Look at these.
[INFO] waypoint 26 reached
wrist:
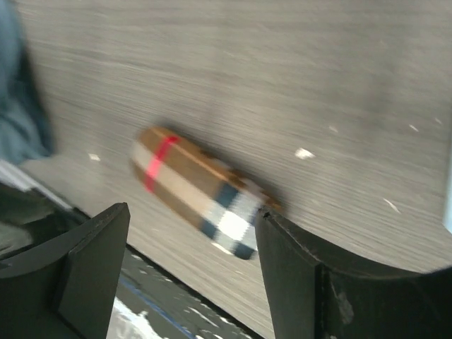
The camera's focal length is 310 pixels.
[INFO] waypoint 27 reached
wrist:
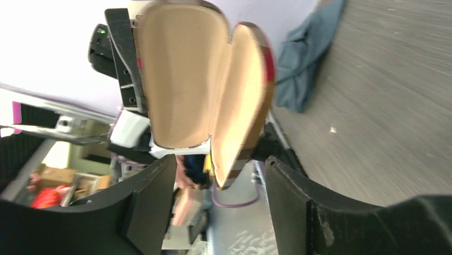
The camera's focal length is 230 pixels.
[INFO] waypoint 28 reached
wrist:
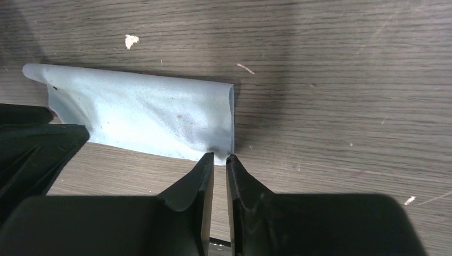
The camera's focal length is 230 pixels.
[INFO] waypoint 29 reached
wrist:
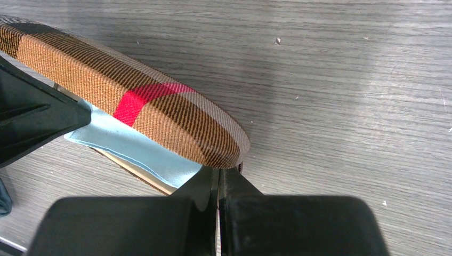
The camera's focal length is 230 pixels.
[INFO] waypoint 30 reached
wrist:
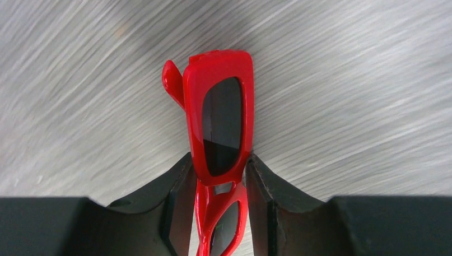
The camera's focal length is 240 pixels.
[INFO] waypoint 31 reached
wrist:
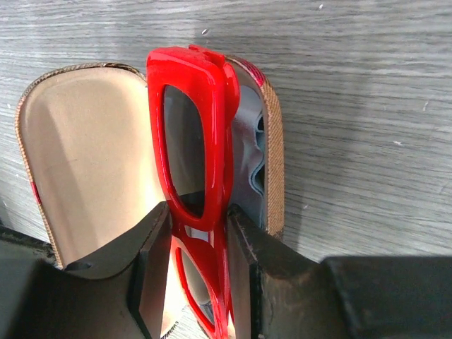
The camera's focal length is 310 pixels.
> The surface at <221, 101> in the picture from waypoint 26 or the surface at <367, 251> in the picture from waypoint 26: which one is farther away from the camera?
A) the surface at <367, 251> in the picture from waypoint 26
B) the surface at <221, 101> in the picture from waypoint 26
B
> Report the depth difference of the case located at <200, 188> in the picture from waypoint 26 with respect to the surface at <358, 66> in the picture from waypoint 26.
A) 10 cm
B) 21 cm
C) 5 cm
C
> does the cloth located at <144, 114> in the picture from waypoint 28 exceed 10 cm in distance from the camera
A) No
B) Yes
B
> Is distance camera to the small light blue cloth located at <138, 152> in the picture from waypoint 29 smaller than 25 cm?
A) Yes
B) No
A
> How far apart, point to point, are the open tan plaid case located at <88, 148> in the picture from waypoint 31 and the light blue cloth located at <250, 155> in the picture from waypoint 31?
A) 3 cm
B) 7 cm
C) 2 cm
B
